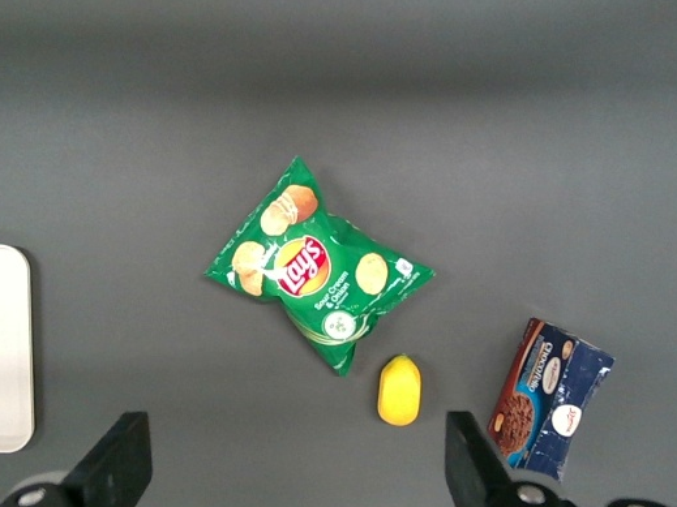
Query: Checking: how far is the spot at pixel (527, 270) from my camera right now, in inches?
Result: approx. 24 in
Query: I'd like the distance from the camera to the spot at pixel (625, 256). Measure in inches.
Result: approx. 24 in
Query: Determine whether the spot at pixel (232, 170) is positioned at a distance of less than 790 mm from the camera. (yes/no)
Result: yes
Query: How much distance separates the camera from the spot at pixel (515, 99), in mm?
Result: approx. 586 mm
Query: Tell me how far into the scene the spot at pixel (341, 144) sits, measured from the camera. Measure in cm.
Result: approx. 58 cm
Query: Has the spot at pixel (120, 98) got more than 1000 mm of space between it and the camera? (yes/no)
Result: no
